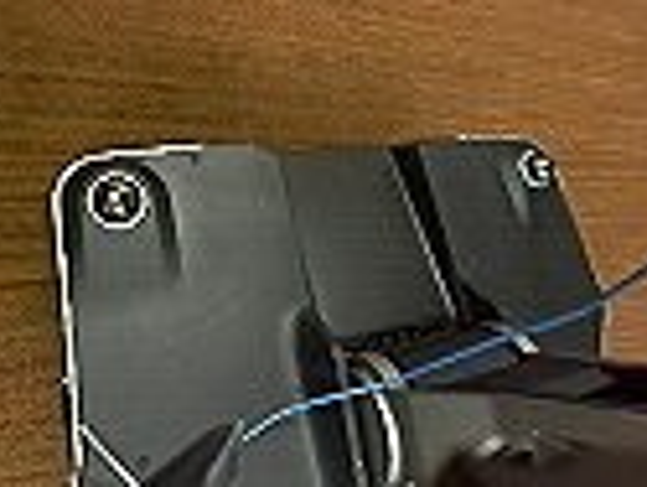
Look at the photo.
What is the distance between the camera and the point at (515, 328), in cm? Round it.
The point at (515, 328) sits about 49 cm away.
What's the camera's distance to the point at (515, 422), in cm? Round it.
Maybe 27 cm.
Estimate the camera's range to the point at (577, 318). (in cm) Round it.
Depth: 60 cm.
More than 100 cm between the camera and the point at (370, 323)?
No.
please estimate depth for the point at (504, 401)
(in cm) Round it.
Its depth is about 28 cm.
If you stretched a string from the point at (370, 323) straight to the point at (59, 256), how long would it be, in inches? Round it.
My estimate is 12 in.
